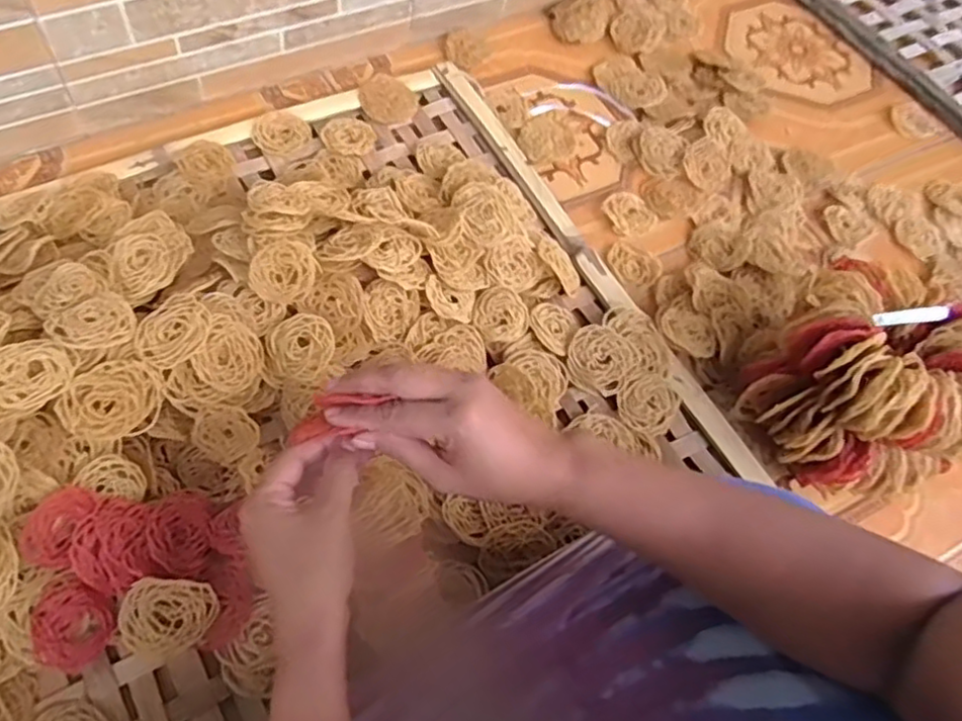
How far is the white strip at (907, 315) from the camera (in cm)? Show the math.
Edges: (872, 320), (952, 312)
Physical size ≈ 6.3 cm
Size in the image = √((952 - 872)² + (320 - 312)²) = 80 px
Focal length ≈ 680 px
Depth = focal length · physical size / size in the image = 680 · 6.3 / 80 = 53.5 cm
